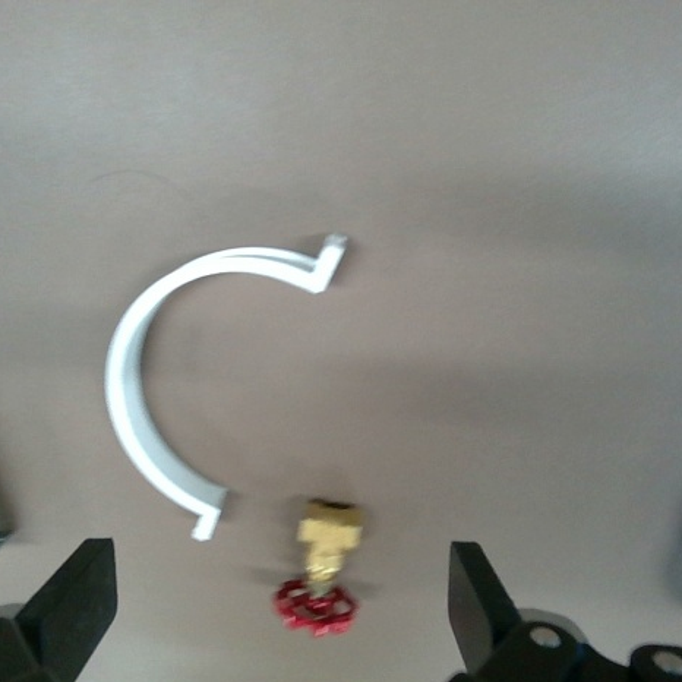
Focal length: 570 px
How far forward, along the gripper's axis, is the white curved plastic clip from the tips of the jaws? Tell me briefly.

0.129 metres forward.

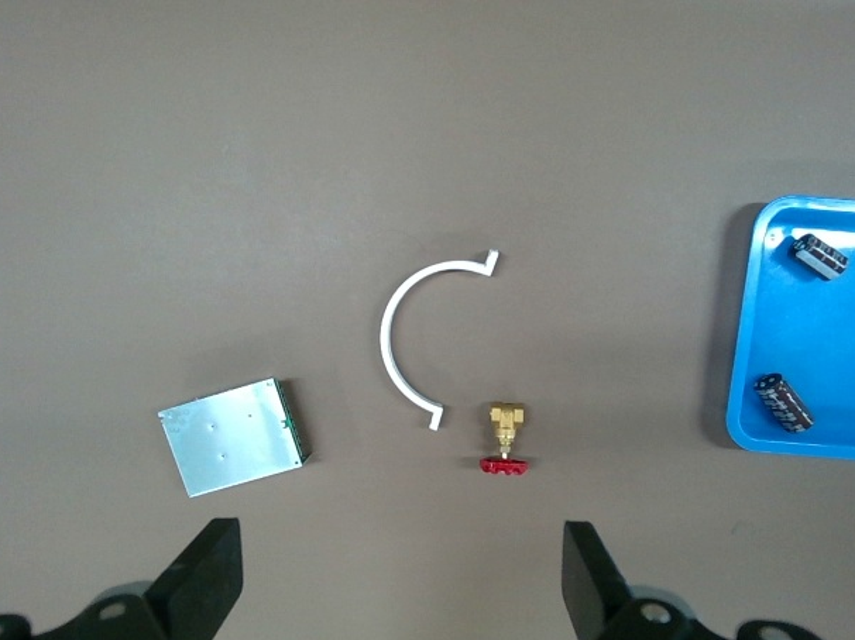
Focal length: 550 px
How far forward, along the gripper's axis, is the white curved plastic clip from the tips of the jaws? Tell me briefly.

0.404 metres forward.

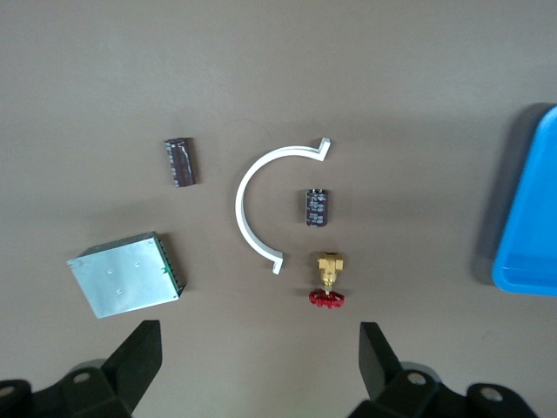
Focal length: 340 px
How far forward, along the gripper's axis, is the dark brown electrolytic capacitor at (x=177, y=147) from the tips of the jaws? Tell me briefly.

0.278 metres forward.

